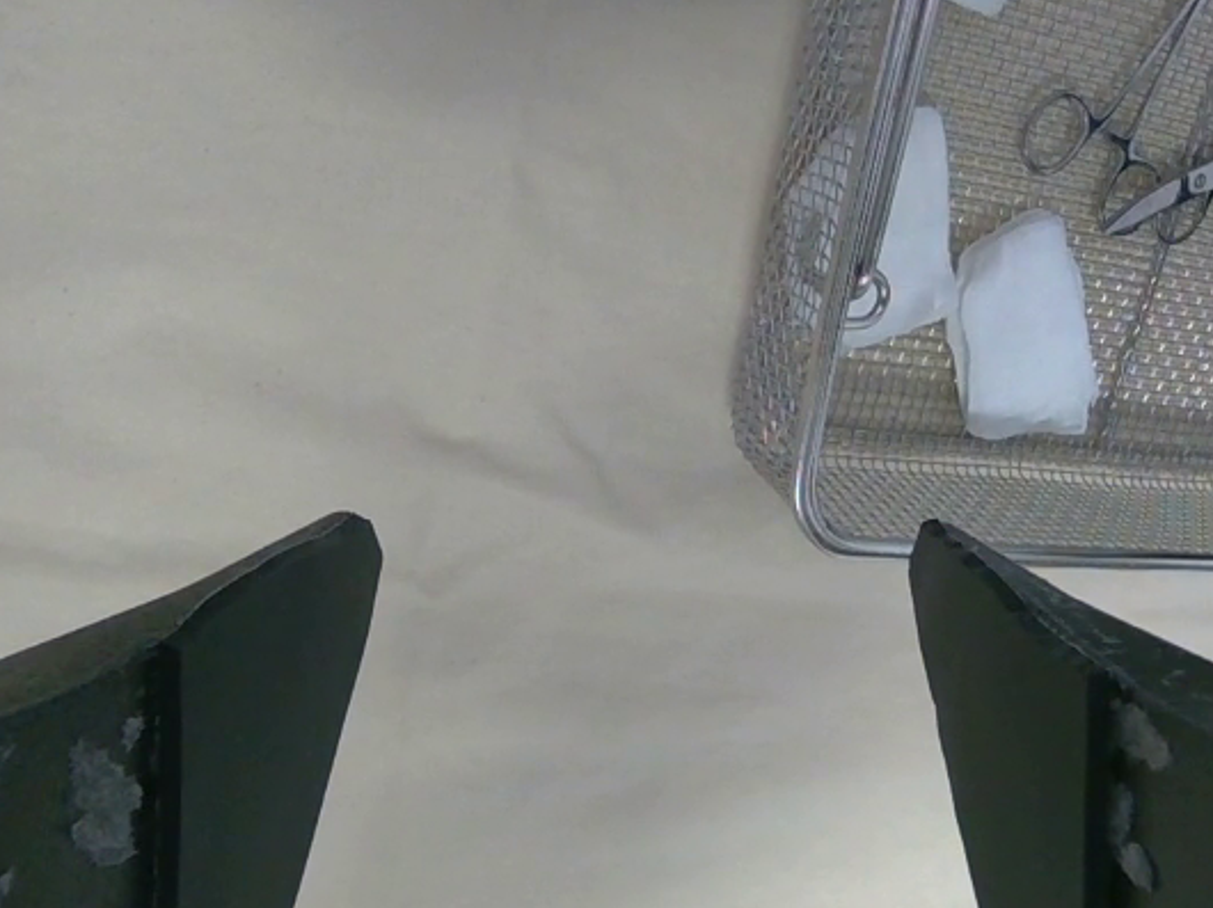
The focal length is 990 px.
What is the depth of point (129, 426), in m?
0.275
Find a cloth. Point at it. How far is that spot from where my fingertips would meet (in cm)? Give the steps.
Where the fingertips would meet: at (638, 536), depth ≈ 14.9 cm
Cloth: at (1021, 344), depth ≈ 34.2 cm
Forward = object depth - fingertip depth = 34.2 - 14.9 = 19.3 cm
Right of the fingertips ≈ 12.5 cm
Down from the fingertips ≈ -4.4 cm
Total distance = sqrt(forward^2 + right^2 + down^2) = sqrt(19.3^2 + 12.5^2 + (-4.4)^2) = 23.4 cm
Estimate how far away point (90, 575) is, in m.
0.285
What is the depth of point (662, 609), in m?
0.352
